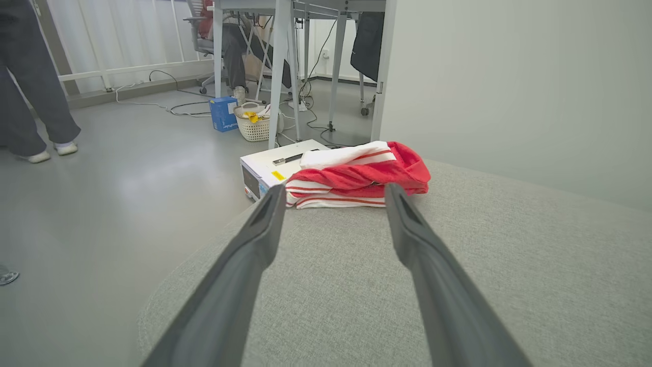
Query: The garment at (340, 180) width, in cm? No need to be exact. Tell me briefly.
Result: The garment at (340, 180) has a width of 8 cm.
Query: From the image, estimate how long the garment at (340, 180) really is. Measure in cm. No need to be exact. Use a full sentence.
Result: The longest visible dimension of the garment at (340, 180) is 17 cm.
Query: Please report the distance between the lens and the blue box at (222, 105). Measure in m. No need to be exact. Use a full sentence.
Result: Relative to the camera, the blue box at (222, 105) sits at a depth of 1.41 m.
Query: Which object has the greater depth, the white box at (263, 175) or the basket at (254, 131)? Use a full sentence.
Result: Between the basket at (254, 131) and the white box at (263, 175), the one that lies farther from the camera is the basket.
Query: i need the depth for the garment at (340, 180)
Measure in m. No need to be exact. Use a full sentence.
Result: The estimated depth of the garment at (340, 180) from the camera is 0.31 m.
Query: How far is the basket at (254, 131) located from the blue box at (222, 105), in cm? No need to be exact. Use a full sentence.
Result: The basket at (254, 131) and the blue box at (222, 105) are 29 cm apart.
